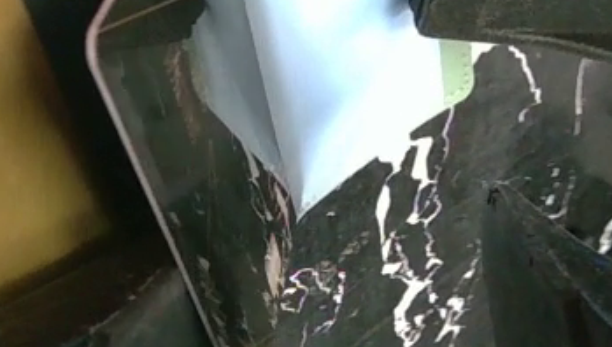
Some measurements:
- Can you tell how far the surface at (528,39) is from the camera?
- 15.7 cm
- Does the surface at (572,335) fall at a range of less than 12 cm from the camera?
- Yes
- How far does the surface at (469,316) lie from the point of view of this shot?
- 28.1 cm
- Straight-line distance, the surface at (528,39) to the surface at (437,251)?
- 9.9 cm
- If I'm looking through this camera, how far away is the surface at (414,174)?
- 20.9 cm
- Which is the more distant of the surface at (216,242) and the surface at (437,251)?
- The surface at (437,251)
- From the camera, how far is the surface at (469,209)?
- 24.0 cm
